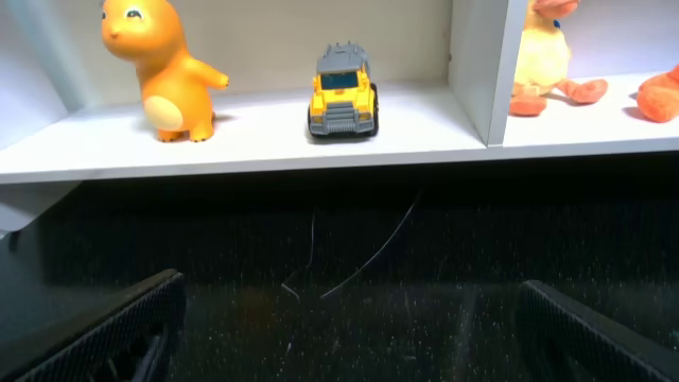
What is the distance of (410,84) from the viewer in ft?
1.44

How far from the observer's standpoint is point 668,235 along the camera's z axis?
304 millimetres

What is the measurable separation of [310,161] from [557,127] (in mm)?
224

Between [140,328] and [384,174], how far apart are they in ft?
1.24

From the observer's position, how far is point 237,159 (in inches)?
12.40

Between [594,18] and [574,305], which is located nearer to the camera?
[574,305]

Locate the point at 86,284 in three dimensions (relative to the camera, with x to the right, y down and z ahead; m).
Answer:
(-0.242, 0.091, 0.333)

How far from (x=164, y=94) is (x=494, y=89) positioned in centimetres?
29.0

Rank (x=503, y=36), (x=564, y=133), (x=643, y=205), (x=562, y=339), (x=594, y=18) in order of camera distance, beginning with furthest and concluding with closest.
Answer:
(x=594, y=18)
(x=643, y=205)
(x=564, y=133)
(x=503, y=36)
(x=562, y=339)

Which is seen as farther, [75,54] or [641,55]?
[75,54]

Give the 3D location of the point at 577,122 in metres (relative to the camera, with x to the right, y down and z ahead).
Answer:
(0.223, -0.063, 0.311)

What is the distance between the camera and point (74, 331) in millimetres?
64

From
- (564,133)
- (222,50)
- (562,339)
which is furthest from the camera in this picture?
(222,50)

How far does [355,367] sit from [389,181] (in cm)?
23.5

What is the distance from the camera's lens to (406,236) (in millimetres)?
341

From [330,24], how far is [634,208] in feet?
1.27

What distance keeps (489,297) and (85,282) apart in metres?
0.37

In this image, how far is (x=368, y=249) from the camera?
0.33m

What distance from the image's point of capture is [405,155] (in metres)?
0.30

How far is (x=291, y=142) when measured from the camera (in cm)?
33.3

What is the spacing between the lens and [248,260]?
334 millimetres

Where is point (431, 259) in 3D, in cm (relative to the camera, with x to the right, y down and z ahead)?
(8.9, 6.1, 31.2)

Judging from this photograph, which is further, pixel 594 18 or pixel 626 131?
pixel 594 18
